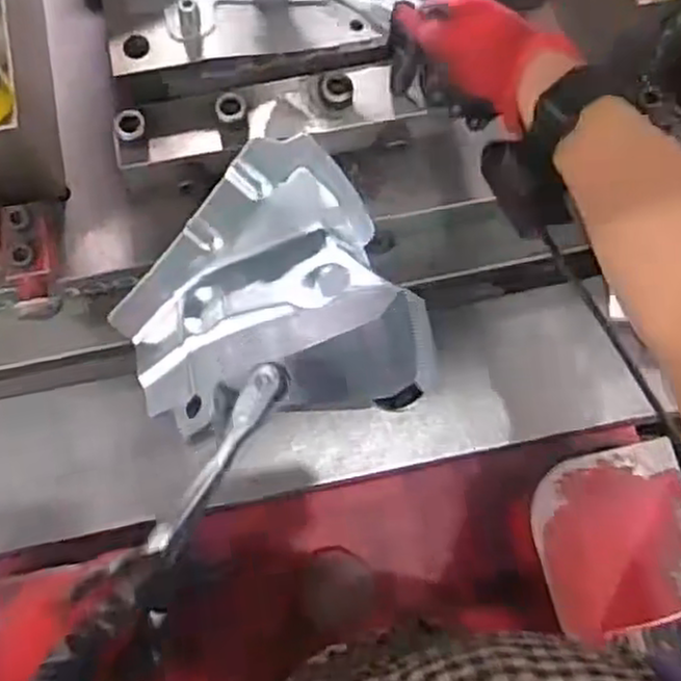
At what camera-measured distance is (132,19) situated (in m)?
0.545

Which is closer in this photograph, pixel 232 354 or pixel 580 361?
pixel 232 354

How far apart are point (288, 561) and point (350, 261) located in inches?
9.96

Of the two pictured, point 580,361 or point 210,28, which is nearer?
point 210,28

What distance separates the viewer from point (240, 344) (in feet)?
1.690

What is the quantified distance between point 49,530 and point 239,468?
0.152m

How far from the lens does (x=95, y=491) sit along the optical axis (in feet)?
1.924

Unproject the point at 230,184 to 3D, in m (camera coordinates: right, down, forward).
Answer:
(-0.076, -0.107, 0.518)

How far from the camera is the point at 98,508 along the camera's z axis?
0.583 m

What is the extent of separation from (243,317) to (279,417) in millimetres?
116

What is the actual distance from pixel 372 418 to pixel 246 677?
222mm

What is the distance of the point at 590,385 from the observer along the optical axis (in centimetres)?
61.3

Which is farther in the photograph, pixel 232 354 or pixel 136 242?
pixel 136 242

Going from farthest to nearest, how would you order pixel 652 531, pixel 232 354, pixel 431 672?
pixel 652 531, pixel 232 354, pixel 431 672

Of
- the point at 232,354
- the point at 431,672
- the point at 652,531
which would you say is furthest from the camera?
the point at 652,531

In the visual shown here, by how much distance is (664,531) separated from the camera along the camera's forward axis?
1.863 ft

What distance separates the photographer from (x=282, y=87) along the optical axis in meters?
0.562

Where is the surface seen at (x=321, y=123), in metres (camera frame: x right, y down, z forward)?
(-0.014, -0.163, 0.570)

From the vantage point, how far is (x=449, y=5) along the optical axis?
49.1 centimetres

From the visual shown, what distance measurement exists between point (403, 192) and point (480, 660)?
384mm

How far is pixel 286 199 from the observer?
52.9cm

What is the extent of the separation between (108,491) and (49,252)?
0.623 ft

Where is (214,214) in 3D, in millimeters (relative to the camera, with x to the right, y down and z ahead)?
(-88, -88, 526)
